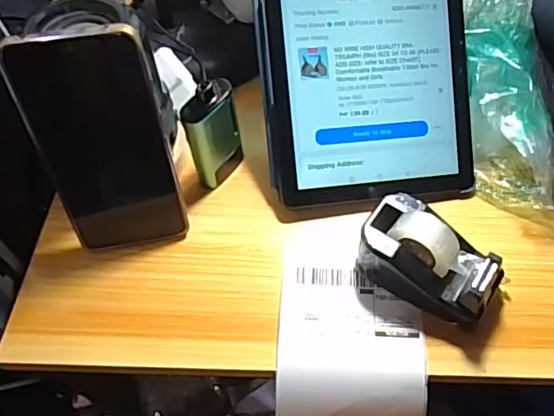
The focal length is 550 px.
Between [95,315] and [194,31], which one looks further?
[194,31]

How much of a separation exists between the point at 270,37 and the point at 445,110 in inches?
5.83

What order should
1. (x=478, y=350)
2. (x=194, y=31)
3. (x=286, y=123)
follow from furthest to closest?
(x=194, y=31)
(x=286, y=123)
(x=478, y=350)

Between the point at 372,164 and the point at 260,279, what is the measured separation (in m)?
0.124

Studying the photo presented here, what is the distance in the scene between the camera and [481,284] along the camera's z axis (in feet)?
1.174

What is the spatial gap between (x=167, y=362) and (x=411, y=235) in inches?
7.29

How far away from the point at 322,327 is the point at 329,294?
26 mm

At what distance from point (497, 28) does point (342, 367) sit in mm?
305

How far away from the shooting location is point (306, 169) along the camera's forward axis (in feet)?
1.405

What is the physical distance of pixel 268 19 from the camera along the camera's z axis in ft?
1.359

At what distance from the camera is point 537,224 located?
0.423 metres

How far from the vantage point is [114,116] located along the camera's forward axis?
16.44 inches

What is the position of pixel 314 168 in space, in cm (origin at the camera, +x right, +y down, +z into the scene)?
(3.1, -3.1, 42.8)

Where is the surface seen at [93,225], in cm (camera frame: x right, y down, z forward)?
(-13.2, 1.2, 42.8)

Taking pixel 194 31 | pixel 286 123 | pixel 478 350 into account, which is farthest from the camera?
pixel 194 31

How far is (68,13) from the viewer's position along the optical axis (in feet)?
1.234

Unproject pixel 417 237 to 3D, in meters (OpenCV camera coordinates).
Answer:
(0.097, 0.020, 0.369)

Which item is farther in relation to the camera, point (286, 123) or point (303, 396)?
point (286, 123)

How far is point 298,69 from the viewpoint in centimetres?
41.8

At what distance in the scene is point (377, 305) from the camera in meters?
0.396

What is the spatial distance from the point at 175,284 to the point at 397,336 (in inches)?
6.44

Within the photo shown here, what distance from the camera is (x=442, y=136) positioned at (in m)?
0.429
